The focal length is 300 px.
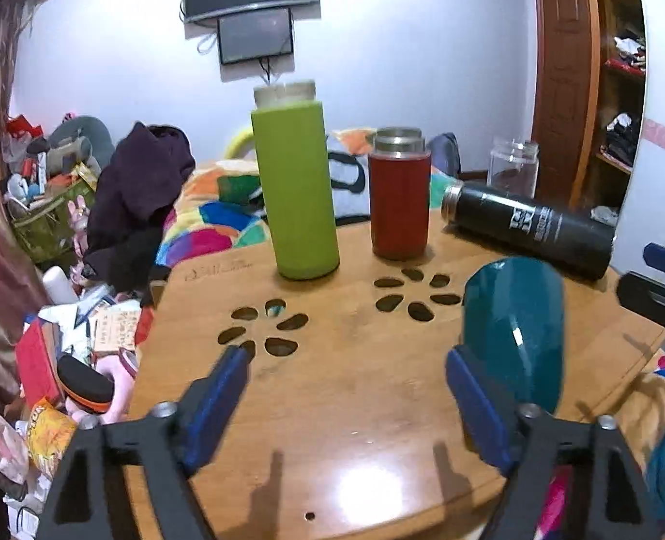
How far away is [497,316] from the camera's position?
0.445ft

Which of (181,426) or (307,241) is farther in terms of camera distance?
(307,241)

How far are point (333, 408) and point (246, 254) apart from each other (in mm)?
230

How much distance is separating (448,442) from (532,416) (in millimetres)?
99

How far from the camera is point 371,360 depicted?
199 millimetres

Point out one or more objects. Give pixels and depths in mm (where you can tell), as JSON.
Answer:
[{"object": "black flask", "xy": [527, 229], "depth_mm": 259}, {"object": "tall green bottle", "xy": [297, 186], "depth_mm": 241}, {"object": "red flask", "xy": [400, 195], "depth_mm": 262}, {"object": "dark teal cup", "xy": [515, 331], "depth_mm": 123}, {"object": "round wooden table", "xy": [348, 394], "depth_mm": 178}, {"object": "clear glass jar", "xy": [512, 169]}]

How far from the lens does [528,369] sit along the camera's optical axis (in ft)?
0.357

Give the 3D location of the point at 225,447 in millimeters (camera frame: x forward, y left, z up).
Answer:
(150, 67, -108)

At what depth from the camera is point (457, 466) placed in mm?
126

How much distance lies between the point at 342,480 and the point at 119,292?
738 millimetres

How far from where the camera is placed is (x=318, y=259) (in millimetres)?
279

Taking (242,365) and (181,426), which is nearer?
(181,426)

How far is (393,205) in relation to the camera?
0.882 ft

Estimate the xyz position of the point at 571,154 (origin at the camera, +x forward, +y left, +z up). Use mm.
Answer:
(1532, -1741, 858)

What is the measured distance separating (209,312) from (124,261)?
1.703 feet

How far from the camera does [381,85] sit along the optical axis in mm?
1561

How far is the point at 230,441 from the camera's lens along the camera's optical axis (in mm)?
154

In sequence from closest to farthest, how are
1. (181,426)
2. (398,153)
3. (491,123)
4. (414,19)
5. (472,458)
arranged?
1. (181,426)
2. (472,458)
3. (398,153)
4. (414,19)
5. (491,123)
